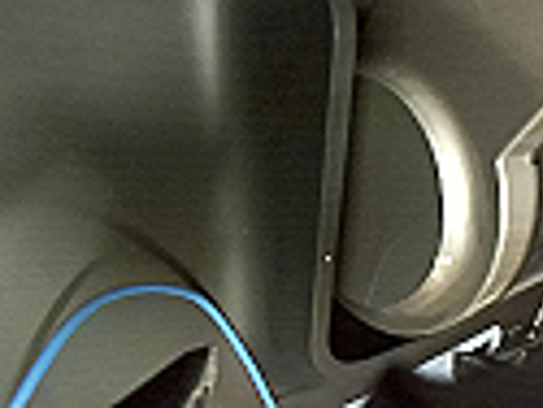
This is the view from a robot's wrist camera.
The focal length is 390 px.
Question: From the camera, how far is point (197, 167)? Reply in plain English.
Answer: Somewhere near 17.1 centimetres.

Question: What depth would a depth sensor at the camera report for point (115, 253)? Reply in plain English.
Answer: That's 16.3 centimetres.

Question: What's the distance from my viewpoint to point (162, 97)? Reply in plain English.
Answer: It's about 15.9 centimetres away.

